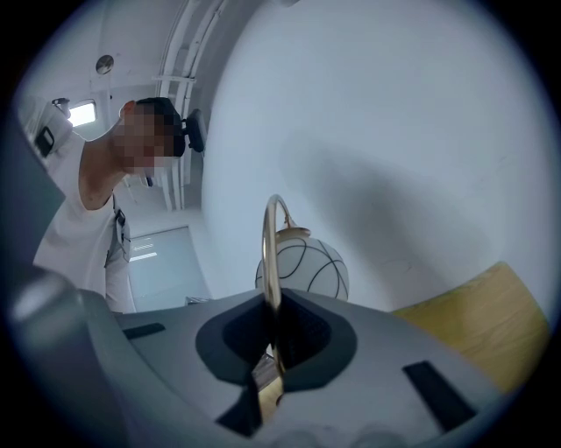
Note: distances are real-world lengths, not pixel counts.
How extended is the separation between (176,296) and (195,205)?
169.1 cm

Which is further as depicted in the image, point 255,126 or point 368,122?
point 255,126

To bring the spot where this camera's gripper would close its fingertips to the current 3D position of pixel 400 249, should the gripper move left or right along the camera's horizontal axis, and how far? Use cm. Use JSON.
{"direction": "right", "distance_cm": 30.6}

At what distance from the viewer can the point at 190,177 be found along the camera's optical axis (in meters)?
2.007

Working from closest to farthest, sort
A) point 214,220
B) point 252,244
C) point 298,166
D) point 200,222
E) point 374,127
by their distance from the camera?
point 374,127
point 298,166
point 252,244
point 214,220
point 200,222

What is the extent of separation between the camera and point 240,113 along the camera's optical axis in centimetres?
70.8

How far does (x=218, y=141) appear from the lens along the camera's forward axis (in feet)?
3.542

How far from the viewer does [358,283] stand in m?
0.347

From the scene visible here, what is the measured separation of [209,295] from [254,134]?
2.206 metres

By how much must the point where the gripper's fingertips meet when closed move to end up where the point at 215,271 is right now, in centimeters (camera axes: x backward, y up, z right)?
(-184.2, -75.9, -106.1)

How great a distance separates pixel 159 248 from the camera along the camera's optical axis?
68.81 inches

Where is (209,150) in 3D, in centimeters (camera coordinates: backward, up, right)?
(-137.8, 86.4, -87.2)

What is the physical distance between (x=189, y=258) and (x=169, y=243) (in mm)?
456

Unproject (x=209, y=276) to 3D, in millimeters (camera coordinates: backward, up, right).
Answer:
(-1869, -879, -1145)

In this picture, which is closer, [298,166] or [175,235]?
[298,166]

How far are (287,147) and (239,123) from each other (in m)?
0.519

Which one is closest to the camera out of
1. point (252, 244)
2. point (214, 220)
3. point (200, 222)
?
point (252, 244)

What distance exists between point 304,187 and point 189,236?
2.375 metres

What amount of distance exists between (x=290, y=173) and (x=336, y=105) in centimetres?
28.6

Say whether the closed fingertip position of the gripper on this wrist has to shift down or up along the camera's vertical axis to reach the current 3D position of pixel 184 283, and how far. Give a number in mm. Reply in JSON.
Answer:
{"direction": "down", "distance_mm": 930}

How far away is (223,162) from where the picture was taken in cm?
102.3

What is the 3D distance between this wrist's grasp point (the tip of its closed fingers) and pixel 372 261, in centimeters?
33.9

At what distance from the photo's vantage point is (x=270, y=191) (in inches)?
23.88

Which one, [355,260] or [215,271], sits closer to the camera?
[355,260]

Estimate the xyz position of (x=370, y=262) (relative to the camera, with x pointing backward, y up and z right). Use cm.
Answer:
(-32.0, -11.2, 25.0)

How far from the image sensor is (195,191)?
7.418ft

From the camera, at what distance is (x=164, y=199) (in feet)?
6.804
